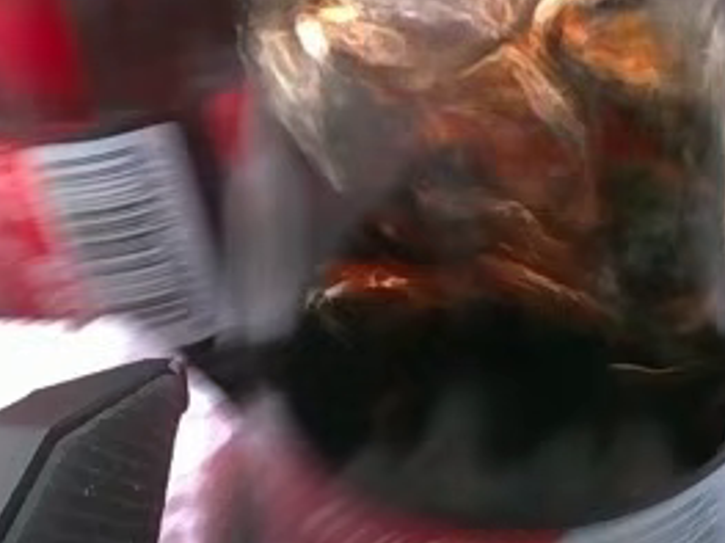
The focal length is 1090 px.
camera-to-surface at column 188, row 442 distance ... 12 cm
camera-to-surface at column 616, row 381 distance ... 8 cm
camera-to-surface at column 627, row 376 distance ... 8 cm
